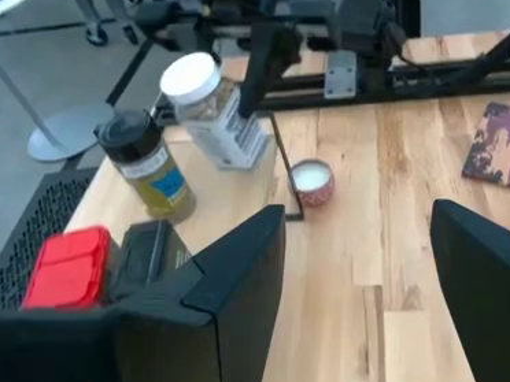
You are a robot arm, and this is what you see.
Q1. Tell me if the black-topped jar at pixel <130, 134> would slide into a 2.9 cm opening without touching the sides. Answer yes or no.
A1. no

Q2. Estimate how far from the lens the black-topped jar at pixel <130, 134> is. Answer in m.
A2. 0.346 m

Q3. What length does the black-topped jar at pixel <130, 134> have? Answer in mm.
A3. 110 mm

